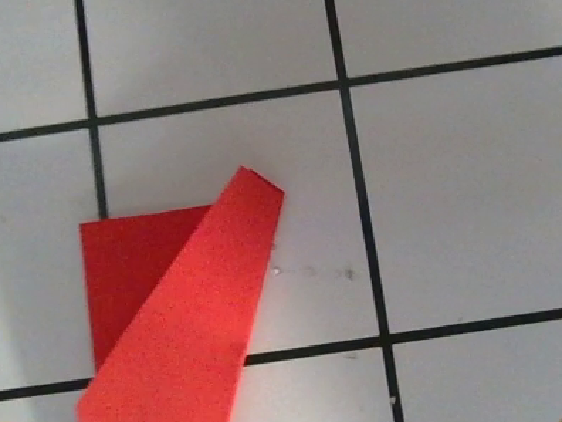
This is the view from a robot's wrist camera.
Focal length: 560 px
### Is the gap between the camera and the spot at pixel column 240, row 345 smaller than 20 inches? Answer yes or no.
Yes.

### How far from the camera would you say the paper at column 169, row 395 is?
7.6 inches or so.

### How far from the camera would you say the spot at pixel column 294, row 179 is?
Around 8.6 inches.

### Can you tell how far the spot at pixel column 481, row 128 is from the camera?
8.6 inches, roughly.

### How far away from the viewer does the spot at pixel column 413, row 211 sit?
I'd say 8.4 inches.

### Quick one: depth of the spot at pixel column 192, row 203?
8.5 inches or so.

